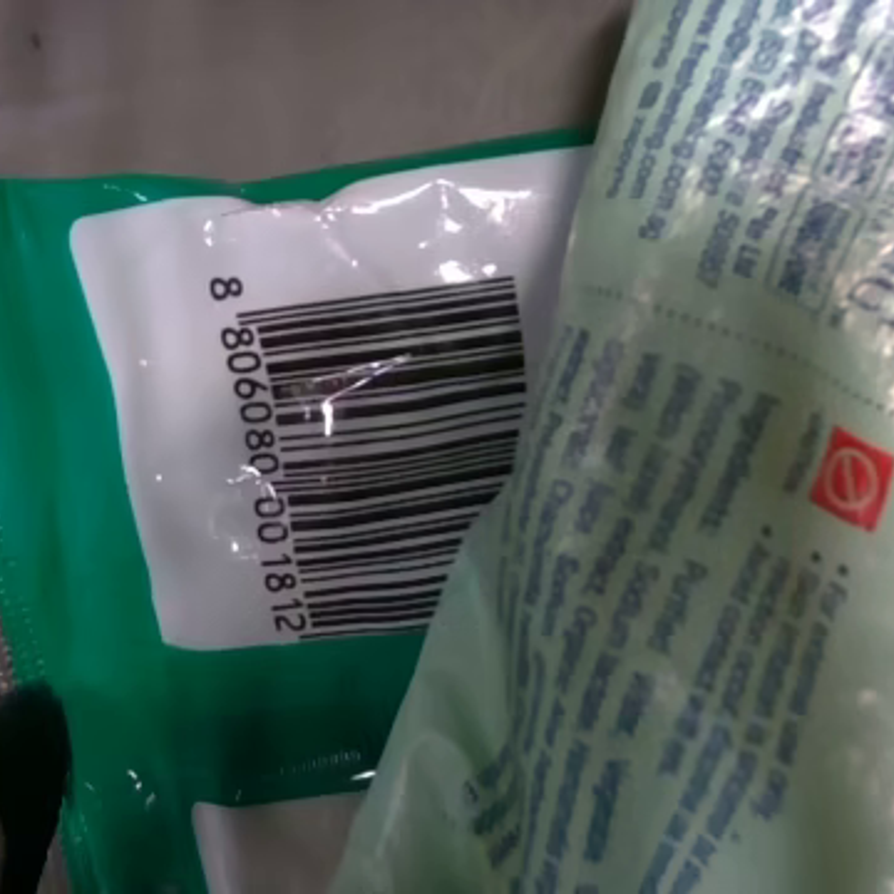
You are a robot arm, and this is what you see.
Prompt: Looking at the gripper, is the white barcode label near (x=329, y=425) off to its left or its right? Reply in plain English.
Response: Compared with the jaws, the white barcode label near (x=329, y=425) is off to the left.

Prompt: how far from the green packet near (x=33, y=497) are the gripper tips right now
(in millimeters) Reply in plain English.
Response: The straight-line distance between the gripper tips and the green packet near (x=33, y=497) is 86 mm.

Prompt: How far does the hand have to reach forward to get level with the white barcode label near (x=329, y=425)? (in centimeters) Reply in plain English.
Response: Measured along the approach axis, the fingertips are short of the white barcode label near (x=329, y=425) by 4.7 cm.

